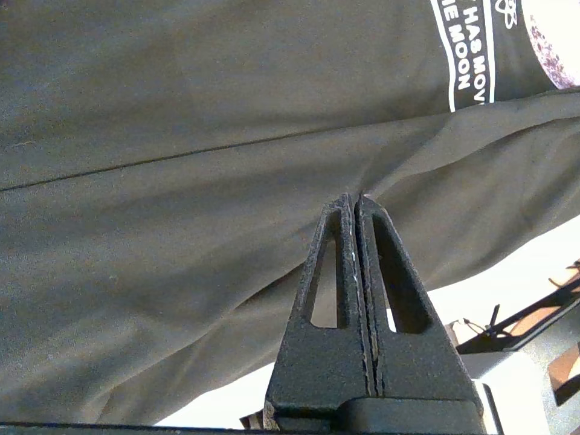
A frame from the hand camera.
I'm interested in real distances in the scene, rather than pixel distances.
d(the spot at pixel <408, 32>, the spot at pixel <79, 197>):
15.7 centimeters
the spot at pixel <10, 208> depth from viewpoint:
13.5 centimeters
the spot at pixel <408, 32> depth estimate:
18.1 centimeters
